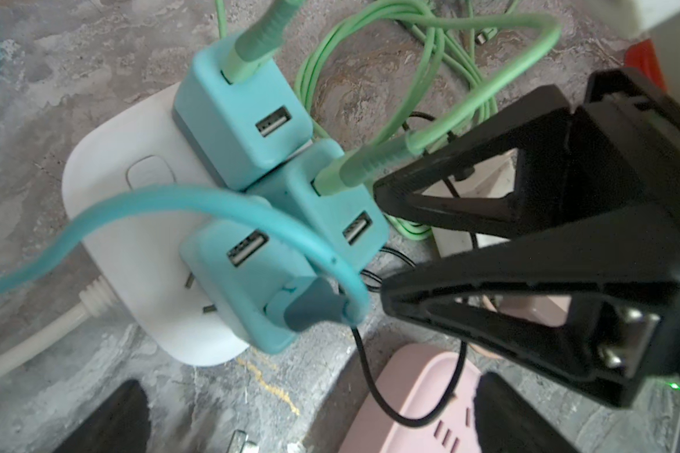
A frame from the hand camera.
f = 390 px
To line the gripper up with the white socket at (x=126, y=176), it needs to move 2.6 in left.
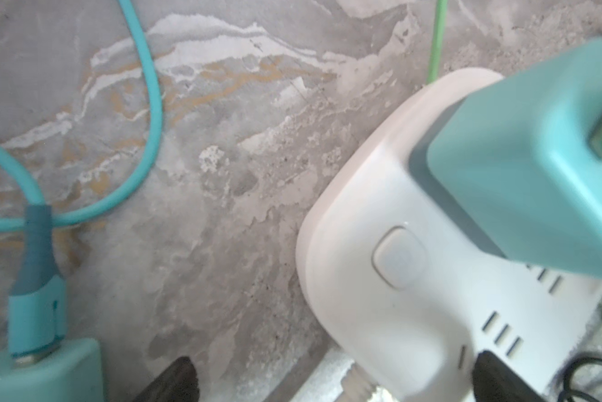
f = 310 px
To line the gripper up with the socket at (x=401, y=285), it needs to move 0.8 in right.
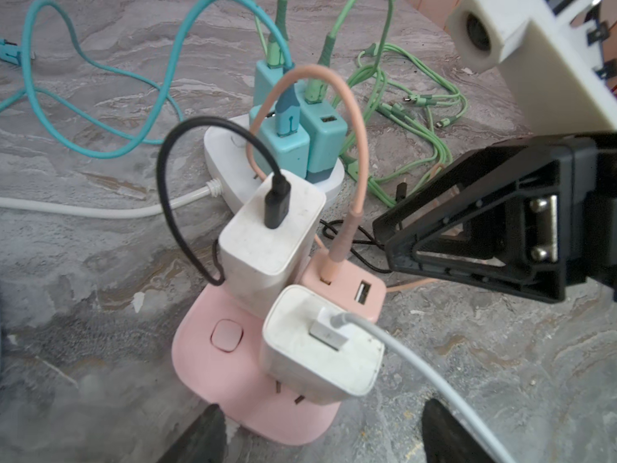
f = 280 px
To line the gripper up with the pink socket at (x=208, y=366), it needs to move 2.3 in left.
